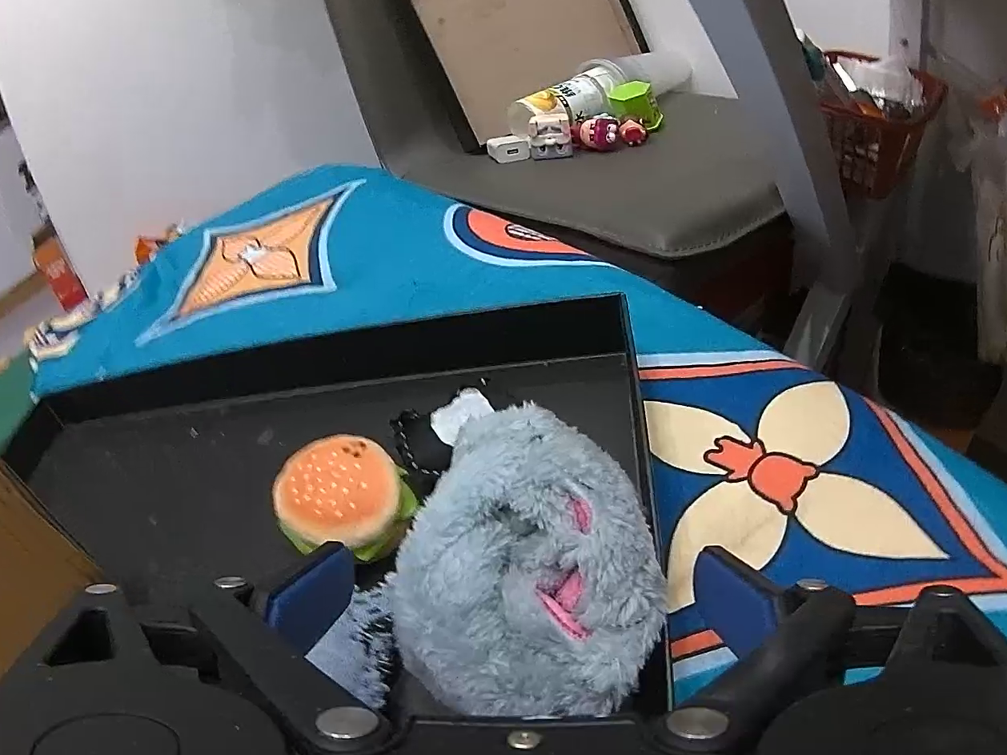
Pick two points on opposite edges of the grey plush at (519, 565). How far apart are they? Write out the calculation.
Physical span ≈ 7.4 cm
Edge pixels: (407, 532), (667, 610)
Apparent span = √((667 − 407)² + (610 − 532)²) = 271 px
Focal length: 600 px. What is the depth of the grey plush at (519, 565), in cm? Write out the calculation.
Distance from the camera = focal length × physical span ÷ apparent span = 600 × 7.4 ÷ 271 = 16.4 cm
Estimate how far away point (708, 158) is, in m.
0.538
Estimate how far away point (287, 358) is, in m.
0.299
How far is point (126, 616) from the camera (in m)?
0.073
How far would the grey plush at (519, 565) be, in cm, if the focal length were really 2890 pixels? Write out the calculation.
Distance from the camera = focal length × physical span ÷ apparent span = 2890 × 7.4 ÷ 271 = 78.9 cm
